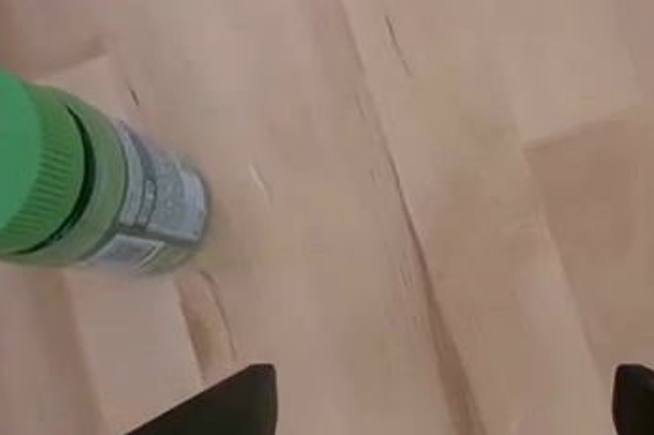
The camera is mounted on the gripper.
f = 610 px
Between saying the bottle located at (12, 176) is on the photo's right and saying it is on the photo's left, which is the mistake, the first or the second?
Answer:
The first
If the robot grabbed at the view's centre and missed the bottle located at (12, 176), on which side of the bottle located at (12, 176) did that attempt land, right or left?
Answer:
Right
